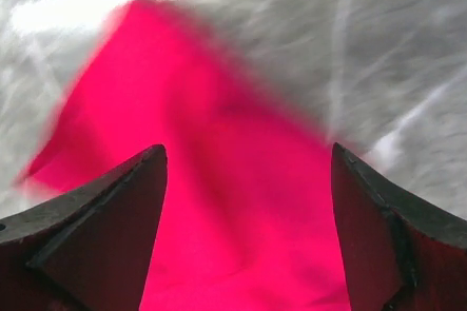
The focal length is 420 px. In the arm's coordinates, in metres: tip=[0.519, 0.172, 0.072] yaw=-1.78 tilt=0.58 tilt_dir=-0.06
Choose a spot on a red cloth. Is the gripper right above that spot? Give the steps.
Red cloth: at (247, 275)
Going straight down, the gripper lands at: (262, 109)
Gap right in the image ≈ -0.010 m
Gap up in the image ≈ -0.099 m
Image right, in the arm's axes = (cos(yaw), sin(yaw)) = (cos(-1.78), sin(-1.78)) = (-0.208, -0.978)
Image up, in the arm's axes = (-sin(yaw), cos(yaw)) = (0.978, -0.208)
Move = gap right × image right + gap up × image up = -0.010 × (-0.208, -0.978) + (-0.099) × (0.978, -0.208) = (-0.095, 0.030) m
Goal = tip + move = (0.519, 0.172) + (-0.095, 0.030) = (0.424, 0.202) m
Distance to move = √((-0.095)² + 0.030²) = 0.100 m
Lined up (within 0.02 m)? 0.100 ≥ 0.02, so no
